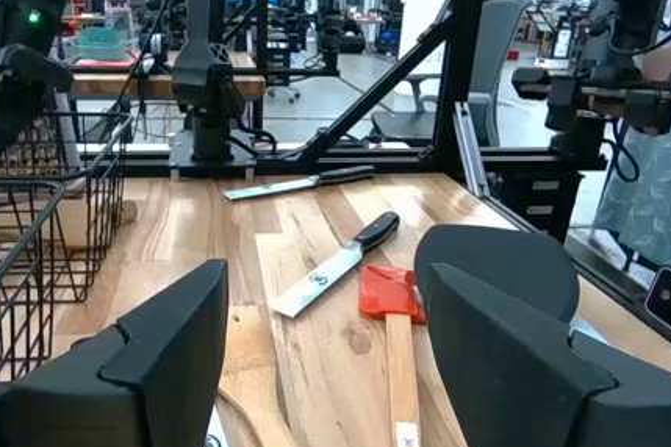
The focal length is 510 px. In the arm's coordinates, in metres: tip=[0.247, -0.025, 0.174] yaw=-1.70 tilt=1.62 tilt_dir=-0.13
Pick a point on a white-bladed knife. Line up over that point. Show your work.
White-bladed knife: at (310, 286)
Spot straight below the gripper: below the picture
Error right in the picture ≈ 0.015 m
Error up in the picture ≈ 0.318 m
Picture right, in the arm's axes = (cos(yaw), sin(yaw)) = (cos(-1.70), sin(-1.70)) = (-0.129, -0.992)
Picture up, in the arm's axes = (-sin(yaw), cos(yaw)) = (0.992, -0.129)
Move = error right × picture right + error up × picture up = 0.015 × (-0.129, -0.992) + 0.318 × (0.992, -0.129) = (0.314, -0.056) m
New position = tip + move = (0.247, -0.025) + (0.314, -0.056) = (0.561, -0.081) m
Distance to move = √(0.314² + (-0.056)²) = 0.319 m
Lined up before the move (within 0.02 m)? 0.319 ≥ 0.02, so no
